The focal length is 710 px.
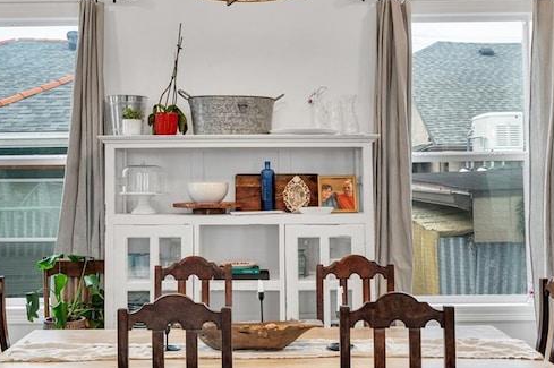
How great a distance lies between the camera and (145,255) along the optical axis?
374 cm

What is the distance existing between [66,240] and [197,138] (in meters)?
0.94

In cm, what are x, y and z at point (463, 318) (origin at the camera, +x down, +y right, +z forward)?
(77, 107, 408)

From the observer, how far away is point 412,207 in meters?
4.19

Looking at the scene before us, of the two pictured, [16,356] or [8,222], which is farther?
[8,222]

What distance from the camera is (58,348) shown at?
2.68 metres

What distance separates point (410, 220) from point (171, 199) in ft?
4.41

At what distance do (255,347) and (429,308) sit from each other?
0.81 meters

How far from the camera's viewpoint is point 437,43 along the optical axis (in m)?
4.21

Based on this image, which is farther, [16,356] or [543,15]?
[543,15]

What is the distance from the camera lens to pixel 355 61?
4.08 meters

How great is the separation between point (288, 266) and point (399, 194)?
75cm

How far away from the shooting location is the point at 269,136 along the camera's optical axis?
3739mm

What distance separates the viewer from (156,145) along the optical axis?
12.4ft

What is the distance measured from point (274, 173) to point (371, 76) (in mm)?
795

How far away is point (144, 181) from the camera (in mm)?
3838

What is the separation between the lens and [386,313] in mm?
2050

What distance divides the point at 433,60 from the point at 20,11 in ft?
7.93

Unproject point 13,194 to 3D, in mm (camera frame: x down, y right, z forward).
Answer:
(60, -1544, 4098)

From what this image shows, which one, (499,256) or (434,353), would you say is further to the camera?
(499,256)

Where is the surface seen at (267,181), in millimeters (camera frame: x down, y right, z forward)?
(-12, -50, 3873)
